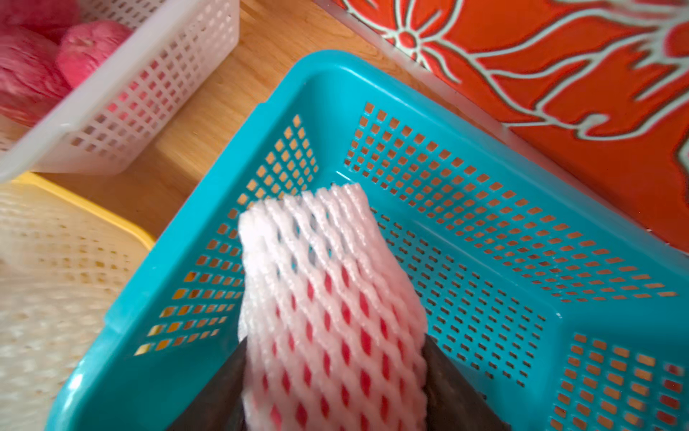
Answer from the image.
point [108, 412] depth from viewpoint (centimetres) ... 12.5
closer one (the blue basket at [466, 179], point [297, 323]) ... point [297, 323]
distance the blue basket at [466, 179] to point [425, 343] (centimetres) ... 13.0
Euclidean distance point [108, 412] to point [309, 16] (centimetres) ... 37.5
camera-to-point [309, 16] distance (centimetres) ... 29.8
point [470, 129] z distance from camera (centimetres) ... 15.7
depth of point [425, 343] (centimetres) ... 8.7
